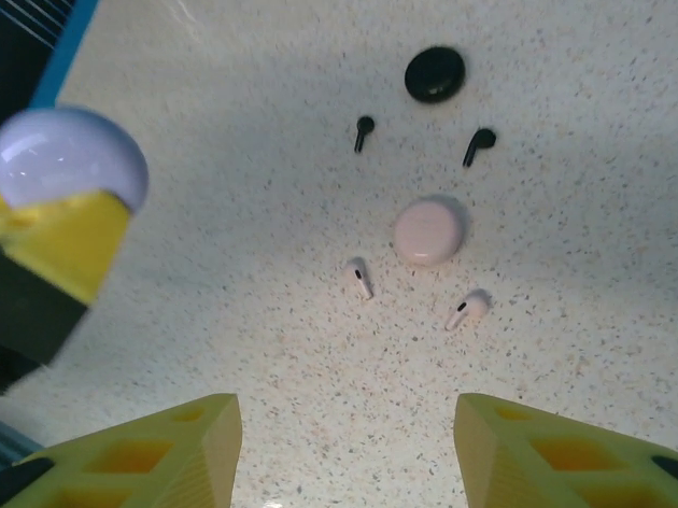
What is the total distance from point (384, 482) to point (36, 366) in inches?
8.60

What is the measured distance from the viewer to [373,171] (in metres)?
0.354

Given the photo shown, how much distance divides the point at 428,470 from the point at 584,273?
0.164 metres

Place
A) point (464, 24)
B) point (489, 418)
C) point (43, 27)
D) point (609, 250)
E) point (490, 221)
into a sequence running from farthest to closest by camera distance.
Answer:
point (43, 27) → point (464, 24) → point (490, 221) → point (609, 250) → point (489, 418)

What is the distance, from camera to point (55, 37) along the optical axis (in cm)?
64.1

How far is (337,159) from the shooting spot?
1.217ft

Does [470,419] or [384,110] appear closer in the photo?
[470,419]

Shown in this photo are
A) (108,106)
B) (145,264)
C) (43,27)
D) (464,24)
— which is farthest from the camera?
(43,27)

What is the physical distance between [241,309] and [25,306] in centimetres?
22.4

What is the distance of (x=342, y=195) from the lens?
0.359 metres

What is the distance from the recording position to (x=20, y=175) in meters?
0.144

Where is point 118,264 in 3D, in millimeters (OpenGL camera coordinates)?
(-230, -11, -438)

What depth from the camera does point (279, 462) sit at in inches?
12.27

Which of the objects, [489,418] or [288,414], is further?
[288,414]

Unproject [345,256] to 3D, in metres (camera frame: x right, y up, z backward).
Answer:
(0.006, -0.002, -0.341)

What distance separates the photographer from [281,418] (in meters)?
0.321

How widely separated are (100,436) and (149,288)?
1.219 ft

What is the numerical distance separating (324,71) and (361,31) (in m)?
0.051

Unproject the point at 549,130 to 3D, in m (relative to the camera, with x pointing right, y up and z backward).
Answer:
(0.155, 0.090, -0.308)

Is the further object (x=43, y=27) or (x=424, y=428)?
(x=43, y=27)

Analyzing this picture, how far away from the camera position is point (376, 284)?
12.76 inches

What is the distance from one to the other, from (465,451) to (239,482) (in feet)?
0.942

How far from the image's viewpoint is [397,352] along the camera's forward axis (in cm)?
30.3
